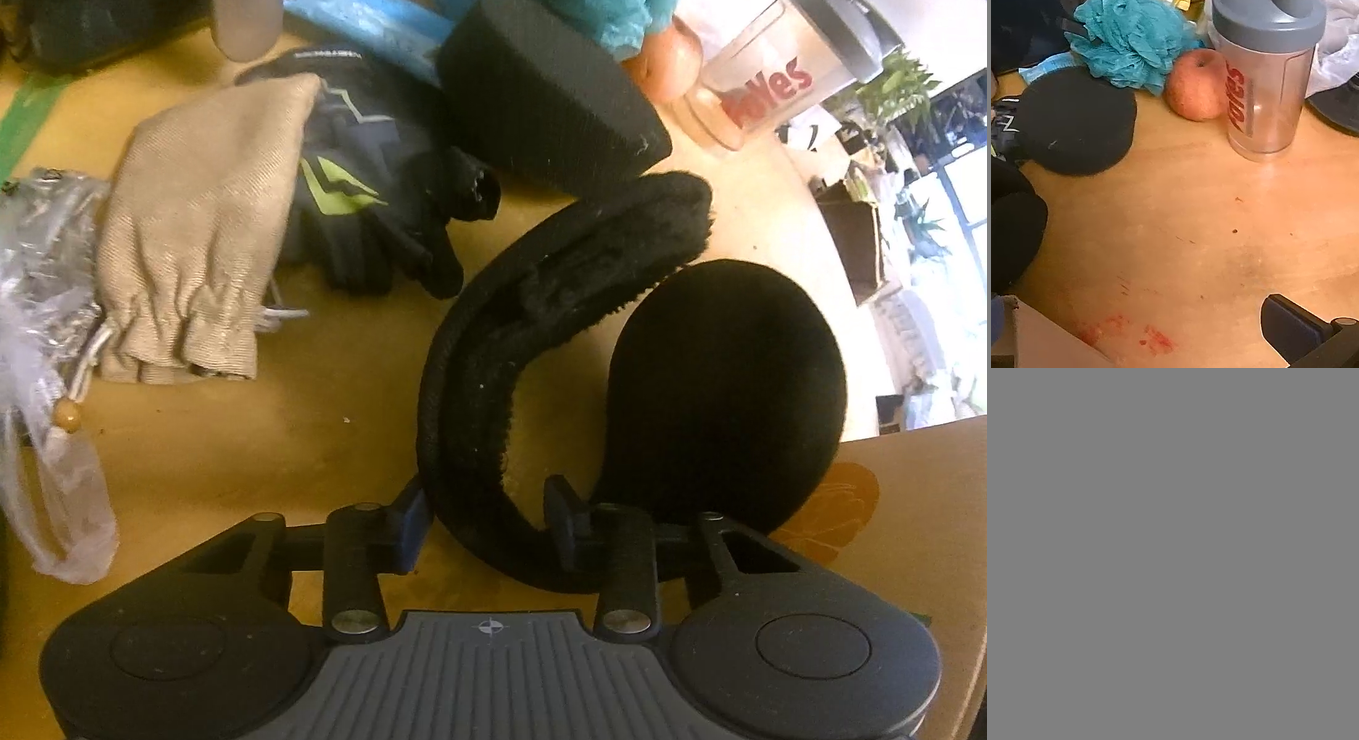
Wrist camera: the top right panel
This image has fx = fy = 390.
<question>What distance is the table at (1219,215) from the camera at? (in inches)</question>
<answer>~14.9 inches</answer>
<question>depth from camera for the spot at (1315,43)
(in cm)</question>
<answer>~27.9 centimeters</answer>
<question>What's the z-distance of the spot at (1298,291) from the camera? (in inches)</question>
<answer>~13.0 inches</answer>
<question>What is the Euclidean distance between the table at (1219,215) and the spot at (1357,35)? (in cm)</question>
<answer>~23.6 centimeters</answer>
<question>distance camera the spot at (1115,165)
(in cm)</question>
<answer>~42.4 centimeters</answer>
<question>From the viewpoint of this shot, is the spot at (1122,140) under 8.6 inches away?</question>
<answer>no</answer>
